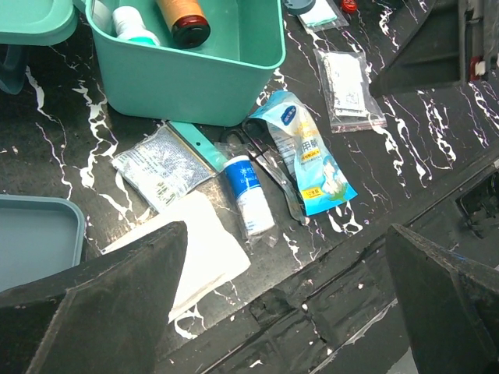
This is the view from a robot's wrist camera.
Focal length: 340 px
Identify the direction, left or right, in which the dark teal inner tray at (24, 229) must move to be horizontally centred in the picture. right
Seen in this image, does the gripper lie right or left of the white bottle at (132, 30)? right
If the robot picked up the white bottle at (132, 30), which way would it have to carry it in the image to reach the dark teal inner tray at (24, 229), down or up? down
Please state whether the white bottle at (132, 30) is down or up from the blue pouch at (327, 191) in the image frame. up
gripper goes 100 mm forward, fingertips short of the white bottle at (132, 30)? Write 1 for yes and 0 for no. 1
Which horizontal direction in the frame should the gripper slide to line up with the blue pouch at (327, 191)? right
